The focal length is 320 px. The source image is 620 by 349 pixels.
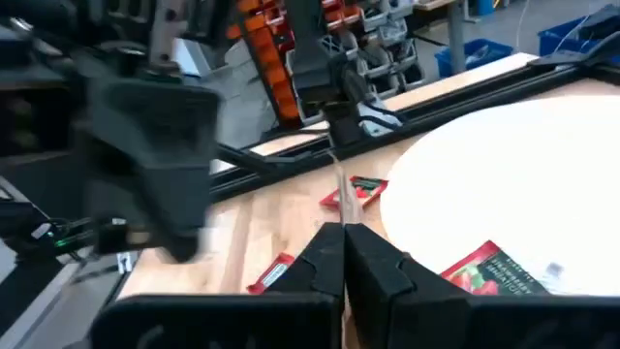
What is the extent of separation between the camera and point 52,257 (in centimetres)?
55.7

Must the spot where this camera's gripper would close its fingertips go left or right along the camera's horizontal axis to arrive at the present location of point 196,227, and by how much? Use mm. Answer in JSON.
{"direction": "left", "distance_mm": 60}

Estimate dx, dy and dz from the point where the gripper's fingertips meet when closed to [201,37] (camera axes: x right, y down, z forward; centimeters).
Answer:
(-6.9, -9.2, 5.6)

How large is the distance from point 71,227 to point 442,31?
3.692 m

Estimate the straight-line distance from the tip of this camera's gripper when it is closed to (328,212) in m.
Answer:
0.296

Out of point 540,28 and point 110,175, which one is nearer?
point 110,175

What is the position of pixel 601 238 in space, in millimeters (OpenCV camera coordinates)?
(235, 51, 251)

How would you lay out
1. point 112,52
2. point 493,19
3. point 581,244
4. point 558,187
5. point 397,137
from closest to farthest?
point 112,52, point 581,244, point 558,187, point 397,137, point 493,19

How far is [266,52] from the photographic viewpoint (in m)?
2.261

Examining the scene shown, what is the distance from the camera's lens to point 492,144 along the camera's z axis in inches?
15.70

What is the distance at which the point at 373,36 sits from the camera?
1962 mm

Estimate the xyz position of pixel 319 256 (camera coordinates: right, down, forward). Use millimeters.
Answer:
(2, 19, 74)

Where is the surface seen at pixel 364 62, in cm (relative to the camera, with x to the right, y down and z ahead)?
(34.6, -74.3, 204.0)

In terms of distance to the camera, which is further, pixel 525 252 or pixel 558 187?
pixel 558 187

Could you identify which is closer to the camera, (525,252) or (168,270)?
(525,252)

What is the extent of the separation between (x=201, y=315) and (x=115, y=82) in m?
0.136

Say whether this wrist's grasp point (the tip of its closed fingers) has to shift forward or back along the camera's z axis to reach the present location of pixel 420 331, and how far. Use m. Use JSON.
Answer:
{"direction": "back", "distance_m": 0.061}

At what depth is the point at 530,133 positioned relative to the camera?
39.1 centimetres

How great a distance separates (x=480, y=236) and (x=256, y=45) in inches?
89.75

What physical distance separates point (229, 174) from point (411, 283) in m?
0.523

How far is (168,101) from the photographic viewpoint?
14.8 cm

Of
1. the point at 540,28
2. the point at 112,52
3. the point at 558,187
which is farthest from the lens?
the point at 540,28

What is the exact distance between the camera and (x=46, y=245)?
556 millimetres

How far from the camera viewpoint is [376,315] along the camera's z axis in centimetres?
6.8

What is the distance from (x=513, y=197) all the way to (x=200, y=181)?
31.1cm

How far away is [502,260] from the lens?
254 mm

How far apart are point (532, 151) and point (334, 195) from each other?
243mm
